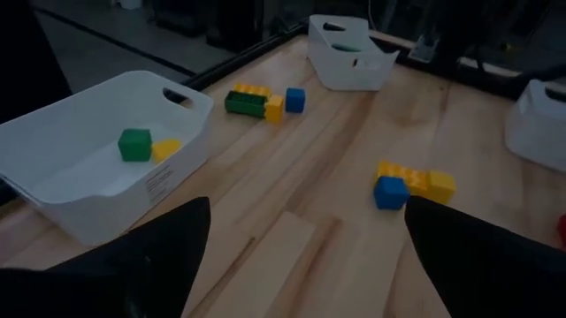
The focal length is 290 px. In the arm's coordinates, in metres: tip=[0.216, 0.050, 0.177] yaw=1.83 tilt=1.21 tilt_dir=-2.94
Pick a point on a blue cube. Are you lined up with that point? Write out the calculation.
Blue cube: at (392, 194)
Spot straight below the gripper: below the image
Offset right in the image: about 0.139 m
Offset up in the image: about 0.160 m
Image right, in the arm's axes = (cos(yaw), sin(yaw)) = (cos(1.83), sin(1.83)) = (-0.256, 0.967)
Image up, in the arm's axes = (-sin(yaw), cos(yaw)) = (-0.967, -0.256)
Move = offset right * image right + offset up * image up = 0.139 * (-0.256, 0.967) + 0.160 * (-0.967, -0.256) = (-0.190, 0.093) m
New position = tip + move = (0.216, 0.050) + (-0.190, 0.093) = (0.026, 0.143) m
Length of the move = sqrt((-0.190)^2 + 0.093^2) = 0.212 m
Lined up (within 0.02 m)? 0.212 >= 0.02, so no
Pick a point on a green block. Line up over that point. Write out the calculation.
Green block: at (134, 142)
Spot straight below the gripper: below the image
Offset right in the image: about -0.169 m
Offset up in the image: about 0.200 m
Image right, in the arm's axes = (cos(yaw), sin(yaw)) = (cos(1.83), sin(1.83)) = (-0.256, 0.967)
Image up, in the arm's axes = (-sin(yaw), cos(yaw)) = (-0.967, -0.256)
Move = offset right * image right + offset up * image up = -0.169 * (-0.256, 0.967) + 0.200 * (-0.967, -0.256) = (-0.150, -0.215) m
New position = tip + move = (0.216, 0.050) + (-0.150, -0.215) = (0.066, -0.165) m
Length of the move = sqrt((-0.150)^2 + (-0.215)^2) = 0.262 m
Lined up already (within 0.02 m)? 0.262 >= 0.02, so no
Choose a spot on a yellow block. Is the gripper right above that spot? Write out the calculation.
Yellow block: at (164, 148)
Spot straight below the gripper: below the image
Offset right in the image: about -0.134 m
Offset up in the image: about 0.197 m
Image right, in the arm's axes = (cos(yaw), sin(yaw)) = (cos(1.83), sin(1.83)) = (-0.256, 0.967)
Image up, in the arm's axes = (-sin(yaw), cos(yaw)) = (-0.967, -0.256)
Move = offset right * image right + offset up * image up = -0.134 * (-0.256, 0.967) + 0.197 * (-0.967, -0.256) = (-0.156, -0.180) m
New position = tip + move = (0.216, 0.050) + (-0.156, -0.180) = (0.060, -0.130) m
Length of the move = sqrt((-0.156)^2 + (-0.180)^2) = 0.238 m
Lined up (within 0.02 m)? 0.238 >= 0.02, so no
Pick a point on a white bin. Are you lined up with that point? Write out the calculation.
White bin: at (83, 124)
Spot straight below the gripper: below the image
Offset right in the image: about -0.234 m
Offset up in the image: about 0.215 m
Image right, in the arm's axes = (cos(yaw), sin(yaw)) = (cos(1.83), sin(1.83)) = (-0.256, 0.967)
Image up, in the arm's axes = (-sin(yaw), cos(yaw)) = (-0.967, -0.256)
Move = offset right * image right + offset up * image up = -0.234 * (-0.256, 0.967) + 0.215 * (-0.967, -0.256) = (-0.148, -0.281) m
New position = tip + move = (0.216, 0.050) + (-0.148, -0.281) = (0.068, -0.231) m
Length of the move = sqrt((-0.148)^2 + (-0.281)^2) = 0.318 m
Lined up (within 0.02 m)? 0.318 >= 0.02, so no
